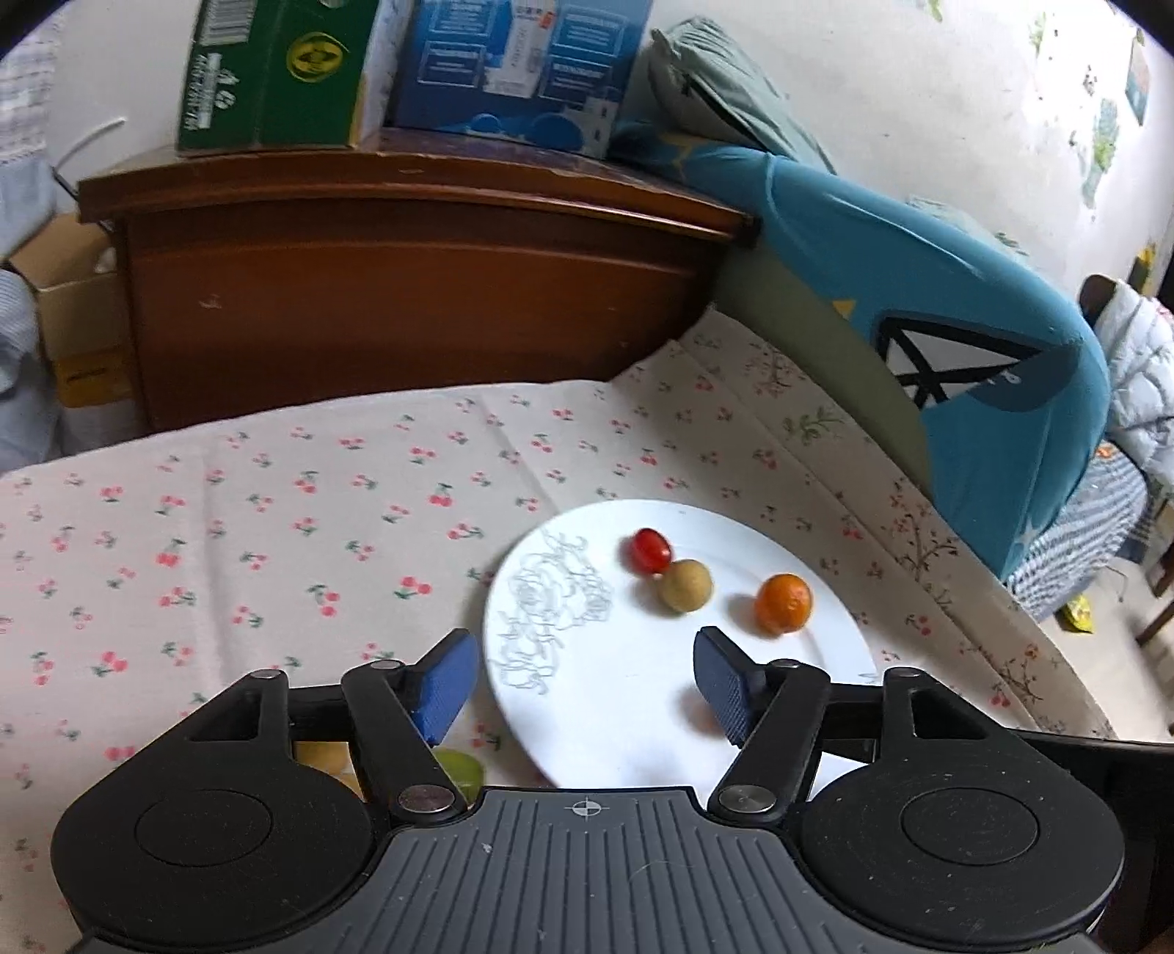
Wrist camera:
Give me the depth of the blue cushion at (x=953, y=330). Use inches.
Its depth is about 10.2 in.
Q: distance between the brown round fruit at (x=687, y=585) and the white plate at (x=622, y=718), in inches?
My estimate is 3.1 in.
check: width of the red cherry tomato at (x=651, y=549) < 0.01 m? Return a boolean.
false
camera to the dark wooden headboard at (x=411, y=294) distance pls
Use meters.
Approximately 0.337 m.
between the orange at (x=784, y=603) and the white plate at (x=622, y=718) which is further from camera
The orange is farther.
